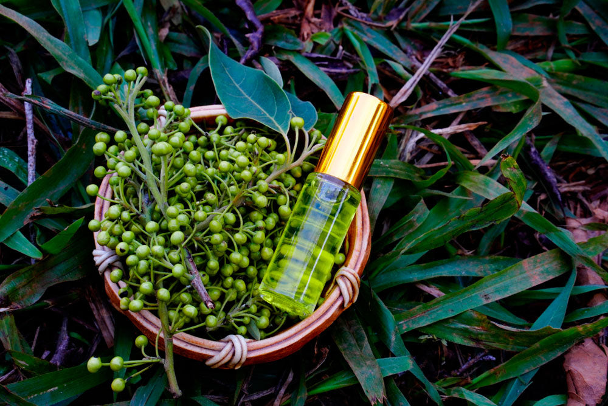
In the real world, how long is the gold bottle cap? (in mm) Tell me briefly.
About 34 millimetres, I think.
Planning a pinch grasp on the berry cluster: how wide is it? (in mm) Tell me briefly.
Maybe 84 millimetres.
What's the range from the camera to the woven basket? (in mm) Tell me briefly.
241 millimetres or so.
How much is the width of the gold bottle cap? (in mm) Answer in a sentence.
It's about 18 millimetres across.
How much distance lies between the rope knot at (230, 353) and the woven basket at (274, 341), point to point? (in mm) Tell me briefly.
About 17 millimetres, straight-line.
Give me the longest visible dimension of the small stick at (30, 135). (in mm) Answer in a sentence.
It comes to about 44 millimetres.
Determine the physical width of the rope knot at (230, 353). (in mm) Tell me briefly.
Around 12 millimetres across.
